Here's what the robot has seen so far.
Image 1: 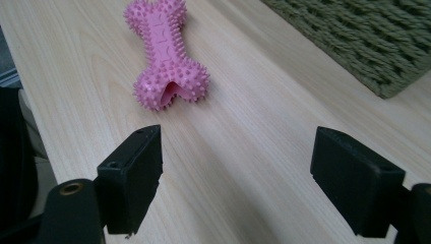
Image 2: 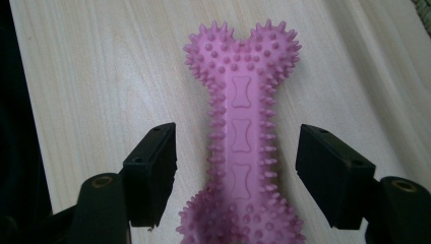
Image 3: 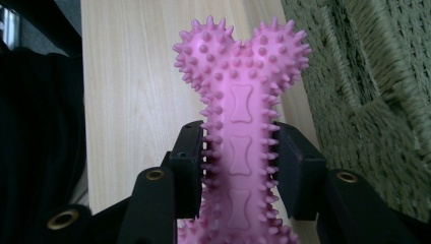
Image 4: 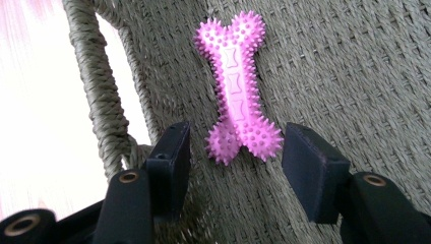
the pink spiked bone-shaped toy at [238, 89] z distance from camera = 0.165 m
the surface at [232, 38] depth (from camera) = 0.171 m
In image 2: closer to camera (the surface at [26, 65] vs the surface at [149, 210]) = the surface at [149, 210]
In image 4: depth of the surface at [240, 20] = 0.172 m
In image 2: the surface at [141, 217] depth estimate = 0.071 m
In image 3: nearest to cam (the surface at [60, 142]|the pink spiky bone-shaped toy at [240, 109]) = the pink spiky bone-shaped toy at [240, 109]
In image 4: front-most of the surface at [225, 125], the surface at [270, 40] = the surface at [225, 125]
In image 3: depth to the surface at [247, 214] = 0.071 m
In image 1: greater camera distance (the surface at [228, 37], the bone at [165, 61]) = the surface at [228, 37]
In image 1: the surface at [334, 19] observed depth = 0.172 m
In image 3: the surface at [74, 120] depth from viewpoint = 0.323 m
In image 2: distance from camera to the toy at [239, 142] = 0.101 m
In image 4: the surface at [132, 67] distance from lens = 0.139 m
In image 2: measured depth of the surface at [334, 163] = 0.071 m
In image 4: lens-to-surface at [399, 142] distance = 0.168 m
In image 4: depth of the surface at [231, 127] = 0.165 m
